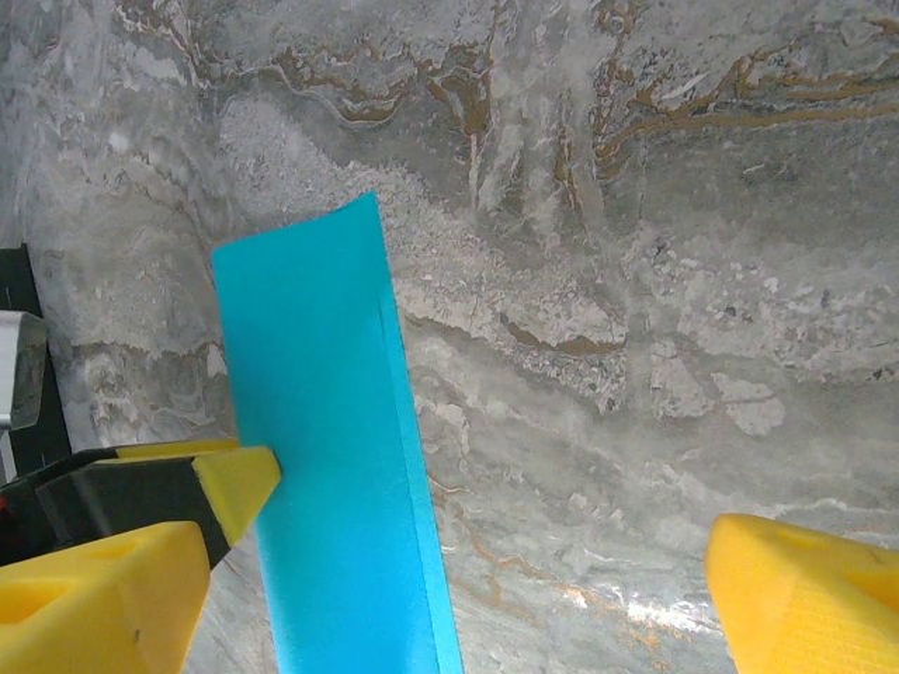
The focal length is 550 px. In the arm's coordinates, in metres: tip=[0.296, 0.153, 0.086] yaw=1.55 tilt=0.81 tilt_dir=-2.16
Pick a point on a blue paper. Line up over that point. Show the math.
Blue paper: at (354, 579)
Spot straight below the gripper: (632, 459)
Error right in the image ≈ -0.114 m
Error up in the image ≈ -0.065 m
Image right, in the arm's axes = (cos(yaw), sin(yaw)) = (cos(1.55), sin(1.55)) = (0.021, 1.000)
Image up, in the arm's axes = (-sin(yaw), cos(yaw)) = (-1.000, 0.021)
Move = error right × image right + error up × image up = -0.114 × (0.021, 1.000) + (-0.065) × (-1.000, 0.021) = (0.063, -0.115) m
Target = tip + move = (0.296, 0.153) + (0.063, -0.115) = (0.359, 0.038) m
Length of the move = √(0.063² + (-0.115)²) = 0.131 m
Lined up already (within 0.02 m)? 0.131 ≥ 0.02, so no
